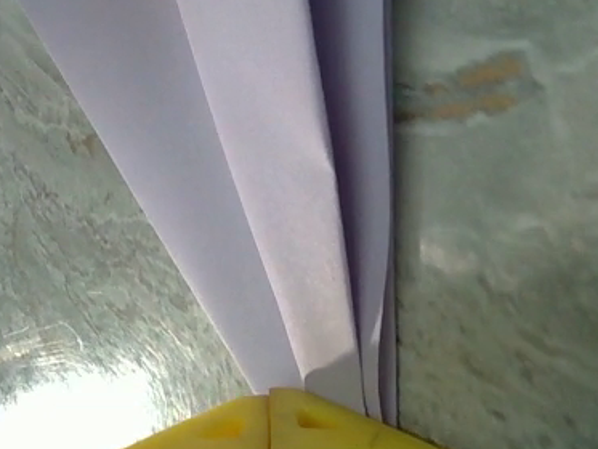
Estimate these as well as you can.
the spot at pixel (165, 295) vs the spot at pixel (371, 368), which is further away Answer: the spot at pixel (165, 295)
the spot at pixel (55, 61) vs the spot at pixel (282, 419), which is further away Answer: the spot at pixel (55, 61)
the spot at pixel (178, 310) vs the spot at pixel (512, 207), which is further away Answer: the spot at pixel (178, 310)
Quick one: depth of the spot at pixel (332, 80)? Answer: ~73 millimeters
